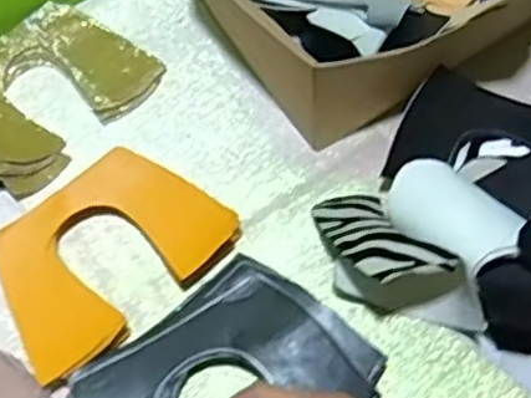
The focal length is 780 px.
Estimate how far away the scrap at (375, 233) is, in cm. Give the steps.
Endpoints: (312, 209), (459, 265)
True span ≈ 11.1 cm
Apparent span = √((459 - 312)² + (265 - 209)²) = 157 px
Depth = focal length × true span / apparent span = 780 × 11.1 / 157 = 55.1 cm
